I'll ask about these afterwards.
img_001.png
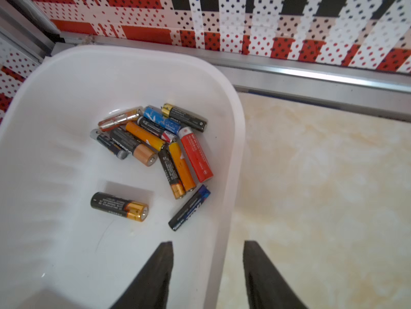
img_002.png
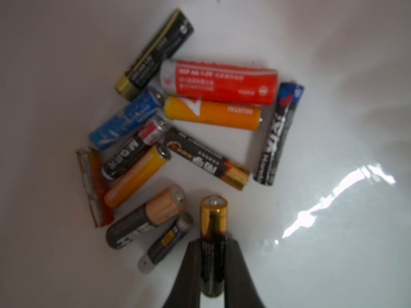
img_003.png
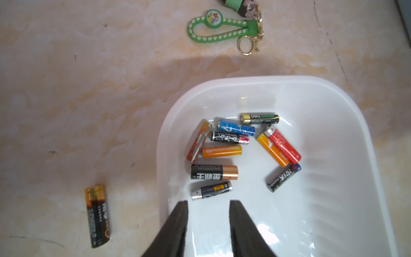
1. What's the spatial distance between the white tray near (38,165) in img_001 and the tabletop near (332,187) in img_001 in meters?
0.248m
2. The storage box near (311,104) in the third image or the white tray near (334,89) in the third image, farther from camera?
the storage box
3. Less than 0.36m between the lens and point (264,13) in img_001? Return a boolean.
true
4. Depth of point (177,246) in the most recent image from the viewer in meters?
0.070m
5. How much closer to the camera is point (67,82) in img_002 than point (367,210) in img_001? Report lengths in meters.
0.043m
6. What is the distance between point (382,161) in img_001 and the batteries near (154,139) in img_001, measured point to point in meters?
0.199m
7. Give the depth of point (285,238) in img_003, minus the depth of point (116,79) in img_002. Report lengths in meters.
0.067m
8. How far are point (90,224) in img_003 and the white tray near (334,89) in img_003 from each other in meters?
0.240m
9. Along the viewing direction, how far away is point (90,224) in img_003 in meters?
0.129m
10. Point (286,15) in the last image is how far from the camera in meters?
0.201m
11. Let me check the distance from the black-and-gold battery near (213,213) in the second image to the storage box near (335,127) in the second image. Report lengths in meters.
0.067m
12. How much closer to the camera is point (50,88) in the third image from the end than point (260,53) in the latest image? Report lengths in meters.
0.048m
